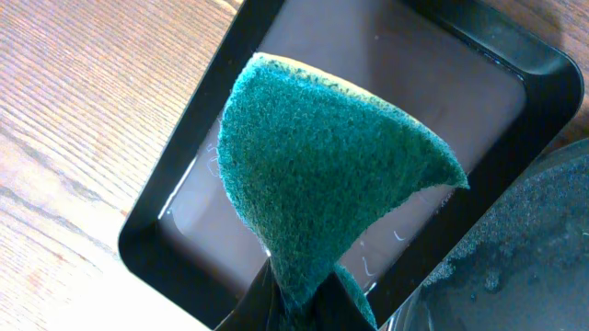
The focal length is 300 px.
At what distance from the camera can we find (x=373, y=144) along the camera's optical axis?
0.068m

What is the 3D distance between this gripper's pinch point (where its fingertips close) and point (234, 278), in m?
0.180

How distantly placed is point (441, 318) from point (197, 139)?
0.232 m

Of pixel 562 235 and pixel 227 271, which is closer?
pixel 562 235

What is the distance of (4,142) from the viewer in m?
0.274

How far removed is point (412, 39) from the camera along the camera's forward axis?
7.89 inches

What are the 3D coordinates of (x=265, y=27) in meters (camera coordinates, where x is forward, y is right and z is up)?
(0.210, -0.022, 0.098)

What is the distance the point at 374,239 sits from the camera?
0.228 metres

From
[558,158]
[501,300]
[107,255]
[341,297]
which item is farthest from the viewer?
[107,255]

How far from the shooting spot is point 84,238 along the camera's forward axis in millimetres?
278

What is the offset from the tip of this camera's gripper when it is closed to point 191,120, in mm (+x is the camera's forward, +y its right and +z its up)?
(111, -72, 65)

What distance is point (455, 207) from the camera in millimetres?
203

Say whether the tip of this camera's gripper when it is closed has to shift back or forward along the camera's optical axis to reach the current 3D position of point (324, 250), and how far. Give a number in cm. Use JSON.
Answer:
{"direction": "back", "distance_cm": 2.3}

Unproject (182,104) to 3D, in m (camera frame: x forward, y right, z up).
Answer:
(0.238, -0.091, 0.050)

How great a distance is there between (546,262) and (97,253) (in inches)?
14.60

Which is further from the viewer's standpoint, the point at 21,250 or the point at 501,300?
the point at 21,250

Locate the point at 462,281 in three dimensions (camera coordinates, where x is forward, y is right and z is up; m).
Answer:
(0.221, 0.123, -0.086)

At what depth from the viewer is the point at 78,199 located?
0.271 meters

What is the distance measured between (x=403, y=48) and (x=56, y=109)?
29.0 centimetres

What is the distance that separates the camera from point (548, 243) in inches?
8.09

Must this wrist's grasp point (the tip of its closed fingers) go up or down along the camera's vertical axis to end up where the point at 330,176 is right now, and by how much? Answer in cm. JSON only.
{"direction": "up", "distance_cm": 3.1}

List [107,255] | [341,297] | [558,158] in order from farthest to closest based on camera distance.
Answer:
[107,255] → [558,158] → [341,297]

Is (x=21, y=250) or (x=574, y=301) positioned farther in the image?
(x=21, y=250)

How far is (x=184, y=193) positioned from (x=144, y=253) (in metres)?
0.056

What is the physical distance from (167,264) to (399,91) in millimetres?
226

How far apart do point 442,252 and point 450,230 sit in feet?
0.052

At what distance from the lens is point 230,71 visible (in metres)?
0.207
